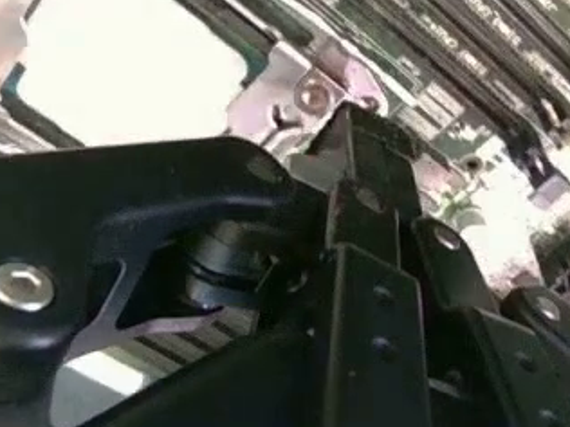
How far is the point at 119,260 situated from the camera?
0.095 metres

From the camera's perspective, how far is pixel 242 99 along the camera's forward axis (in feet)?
0.545

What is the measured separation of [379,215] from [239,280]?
0.027 m

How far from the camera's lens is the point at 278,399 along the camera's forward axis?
0.263ft

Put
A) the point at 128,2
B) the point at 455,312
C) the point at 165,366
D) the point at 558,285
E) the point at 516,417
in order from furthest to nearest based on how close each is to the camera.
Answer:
the point at 165,366 > the point at 558,285 > the point at 128,2 > the point at 455,312 > the point at 516,417

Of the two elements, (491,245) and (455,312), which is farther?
(491,245)

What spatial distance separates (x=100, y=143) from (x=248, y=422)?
11.3 centimetres

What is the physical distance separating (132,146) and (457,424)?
5.8cm

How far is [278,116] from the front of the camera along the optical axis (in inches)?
6.66

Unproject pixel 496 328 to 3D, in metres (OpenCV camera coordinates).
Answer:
(0.029, 0.016, 0.098)

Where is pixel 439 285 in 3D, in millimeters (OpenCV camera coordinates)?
(24, 11, 112)

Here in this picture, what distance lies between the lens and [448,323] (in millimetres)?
105

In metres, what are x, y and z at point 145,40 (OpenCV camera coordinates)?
(-0.031, -0.038, 0.156)

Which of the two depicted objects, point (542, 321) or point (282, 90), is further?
point (282, 90)

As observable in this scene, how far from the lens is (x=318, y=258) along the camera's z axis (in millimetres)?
107

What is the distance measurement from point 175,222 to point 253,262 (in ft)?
0.058

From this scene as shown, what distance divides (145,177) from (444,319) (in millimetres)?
48

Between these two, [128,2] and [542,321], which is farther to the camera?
[128,2]

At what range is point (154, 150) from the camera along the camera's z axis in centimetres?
10.5

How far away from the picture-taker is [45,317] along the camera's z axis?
2.86 inches

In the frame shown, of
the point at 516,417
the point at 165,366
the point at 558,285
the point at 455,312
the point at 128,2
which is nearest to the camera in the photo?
the point at 516,417

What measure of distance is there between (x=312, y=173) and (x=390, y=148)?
2.5 centimetres

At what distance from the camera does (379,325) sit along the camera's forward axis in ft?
0.291
